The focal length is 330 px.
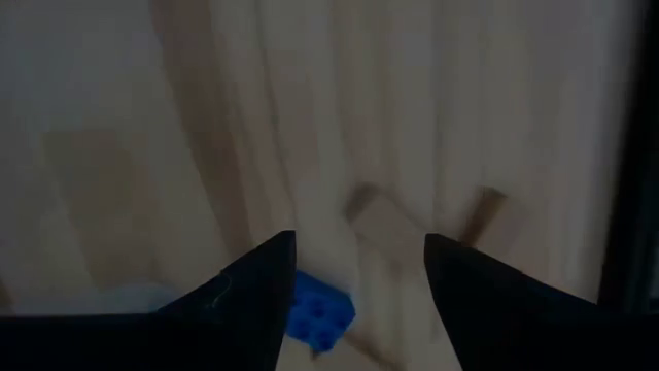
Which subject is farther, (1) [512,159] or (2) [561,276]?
(2) [561,276]

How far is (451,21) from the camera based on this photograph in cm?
18.4

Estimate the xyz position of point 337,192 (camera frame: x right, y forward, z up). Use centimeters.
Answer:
(0.3, 20.0, -0.3)

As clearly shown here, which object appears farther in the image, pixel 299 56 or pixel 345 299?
pixel 345 299

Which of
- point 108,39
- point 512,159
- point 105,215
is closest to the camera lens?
point 108,39

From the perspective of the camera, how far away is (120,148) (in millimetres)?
174

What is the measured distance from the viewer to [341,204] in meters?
0.203

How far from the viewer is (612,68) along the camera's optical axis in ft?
0.682

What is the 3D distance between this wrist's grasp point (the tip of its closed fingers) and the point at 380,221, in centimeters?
8.8

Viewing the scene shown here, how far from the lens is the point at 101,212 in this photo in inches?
7.13

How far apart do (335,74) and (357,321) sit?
0.160 metres

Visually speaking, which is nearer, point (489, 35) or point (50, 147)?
point (50, 147)

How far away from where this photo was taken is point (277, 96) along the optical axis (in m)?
0.180

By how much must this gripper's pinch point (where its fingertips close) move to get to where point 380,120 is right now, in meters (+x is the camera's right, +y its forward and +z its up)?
(0.017, 0.084, 0.057)

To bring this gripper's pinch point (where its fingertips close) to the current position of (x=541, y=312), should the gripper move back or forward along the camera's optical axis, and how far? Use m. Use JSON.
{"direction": "back", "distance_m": 0.050}

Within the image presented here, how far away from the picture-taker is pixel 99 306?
0.195 m

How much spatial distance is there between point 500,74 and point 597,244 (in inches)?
5.97

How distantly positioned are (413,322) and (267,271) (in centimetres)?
19.1

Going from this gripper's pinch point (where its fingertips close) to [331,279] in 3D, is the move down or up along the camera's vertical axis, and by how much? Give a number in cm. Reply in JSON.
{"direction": "down", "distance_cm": 4.1}

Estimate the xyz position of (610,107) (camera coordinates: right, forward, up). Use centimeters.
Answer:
(18.1, 21.5, 5.2)

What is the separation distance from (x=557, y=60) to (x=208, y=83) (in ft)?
0.670

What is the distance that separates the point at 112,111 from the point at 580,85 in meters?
0.272

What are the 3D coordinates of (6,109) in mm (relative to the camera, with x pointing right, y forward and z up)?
(-158, 161, 38)

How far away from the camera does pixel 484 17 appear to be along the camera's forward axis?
7.35 inches

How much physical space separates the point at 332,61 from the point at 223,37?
2.23 inches

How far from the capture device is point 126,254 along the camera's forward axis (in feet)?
0.621

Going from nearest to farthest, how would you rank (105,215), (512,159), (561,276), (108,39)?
1. (108,39)
2. (105,215)
3. (512,159)
4. (561,276)
